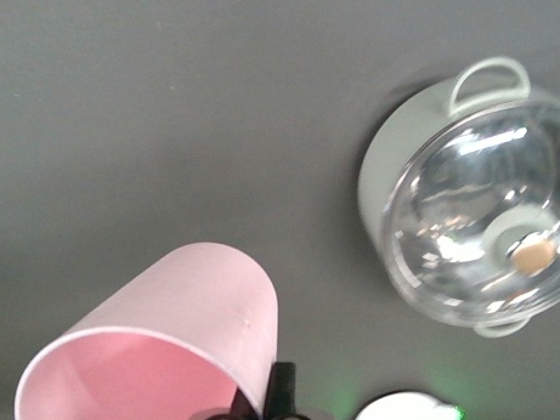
- How far away from the viewer does the spot at pixel column 334, row 15 sit? No need to be exact. Tell me briefly.
- Approximately 489 millimetres.
- Could you estimate how far the spot at pixel column 515, row 78 is from the camera? No need to be exact. Tell me briefly.
- About 432 millimetres.
- How far into the scene is the spot at pixel column 547, row 27, counting from the camera? No need to be exact. Tell me briefly.
- Somewhere near 500 millimetres.
- Verify: the spot at pixel column 453, row 386 has smaller depth from the camera than the spot at pixel column 305, row 91.
- no
- Depth to the spot at pixel column 440, row 26, please. No need to be exact. Tell me briefly.
- Around 497 millimetres.
